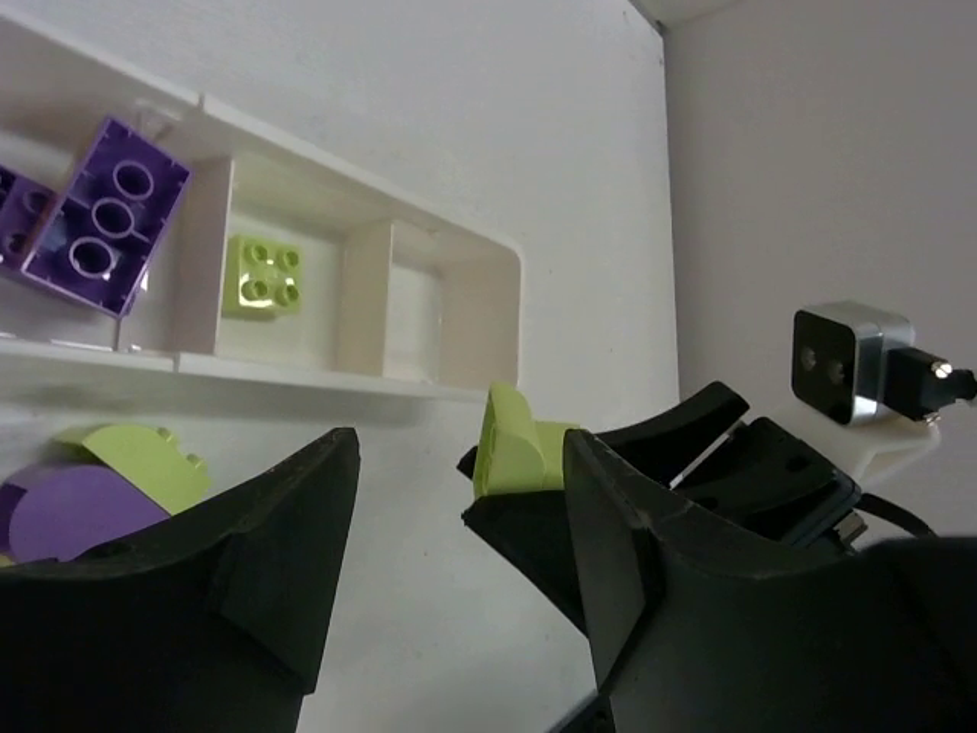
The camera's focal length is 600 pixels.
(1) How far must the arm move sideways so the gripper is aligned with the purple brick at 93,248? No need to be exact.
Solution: Left by 13cm
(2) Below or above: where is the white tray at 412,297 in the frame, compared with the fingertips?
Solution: Above
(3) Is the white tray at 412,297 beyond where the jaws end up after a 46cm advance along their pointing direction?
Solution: No
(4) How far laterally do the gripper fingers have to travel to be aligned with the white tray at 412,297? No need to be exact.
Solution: Left by 4cm
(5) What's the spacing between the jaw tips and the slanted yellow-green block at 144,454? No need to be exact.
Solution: Roughly 14cm
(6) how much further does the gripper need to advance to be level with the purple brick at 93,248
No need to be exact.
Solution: Roughly 8cm
